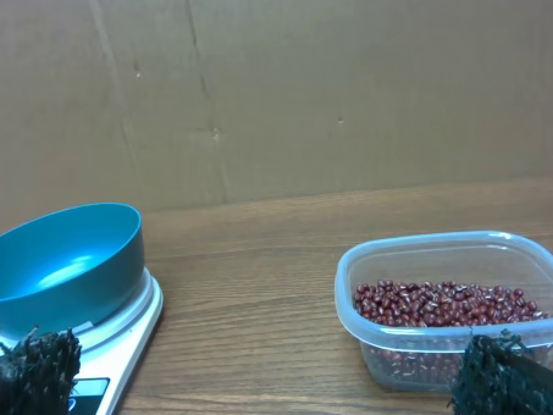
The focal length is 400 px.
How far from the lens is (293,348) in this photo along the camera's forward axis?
34.4 centimetres

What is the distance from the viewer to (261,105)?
586 millimetres

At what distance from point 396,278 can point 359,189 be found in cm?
29.2

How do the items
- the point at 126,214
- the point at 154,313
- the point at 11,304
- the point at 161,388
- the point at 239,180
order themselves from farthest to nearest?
1. the point at 239,180
2. the point at 126,214
3. the point at 154,313
4. the point at 161,388
5. the point at 11,304

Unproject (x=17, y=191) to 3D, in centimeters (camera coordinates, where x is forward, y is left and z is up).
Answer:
(69.5, 45.9, 2.9)

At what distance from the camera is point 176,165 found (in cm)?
64.1

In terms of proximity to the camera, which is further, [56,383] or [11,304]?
[11,304]

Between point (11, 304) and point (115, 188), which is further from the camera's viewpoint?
point (115, 188)

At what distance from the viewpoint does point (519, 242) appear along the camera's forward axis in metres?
0.311

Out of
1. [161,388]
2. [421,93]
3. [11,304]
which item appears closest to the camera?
[11,304]

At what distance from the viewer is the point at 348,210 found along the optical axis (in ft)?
1.854

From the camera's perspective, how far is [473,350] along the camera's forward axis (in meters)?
0.092

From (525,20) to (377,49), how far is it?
184 mm

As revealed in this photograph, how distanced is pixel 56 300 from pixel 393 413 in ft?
0.870

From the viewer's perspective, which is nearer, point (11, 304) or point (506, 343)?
point (506, 343)

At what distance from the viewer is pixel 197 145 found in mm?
624

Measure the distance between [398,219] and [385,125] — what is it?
0.477 ft

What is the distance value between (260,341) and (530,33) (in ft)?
1.658

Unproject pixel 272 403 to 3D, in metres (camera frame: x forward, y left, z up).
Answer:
(0.297, 0.003, -0.148)

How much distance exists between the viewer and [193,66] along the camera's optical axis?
1.888ft

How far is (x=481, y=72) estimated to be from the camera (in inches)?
20.97

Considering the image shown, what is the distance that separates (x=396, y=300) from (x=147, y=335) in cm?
22.5

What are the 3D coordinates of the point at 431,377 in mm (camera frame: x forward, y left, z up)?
(268, -105, -116)
